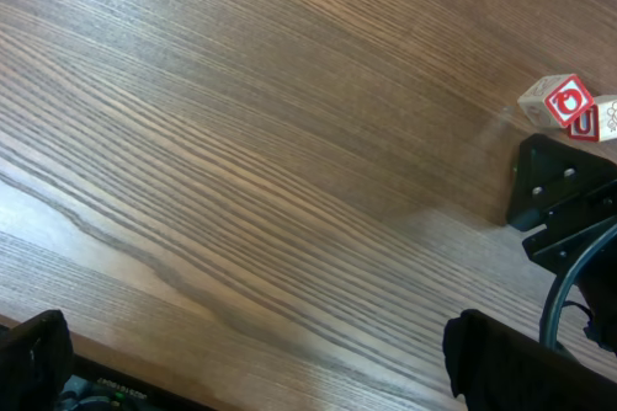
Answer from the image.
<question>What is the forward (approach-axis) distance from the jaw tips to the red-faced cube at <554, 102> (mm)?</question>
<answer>225 mm</answer>
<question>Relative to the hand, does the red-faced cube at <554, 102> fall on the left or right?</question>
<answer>Right</answer>
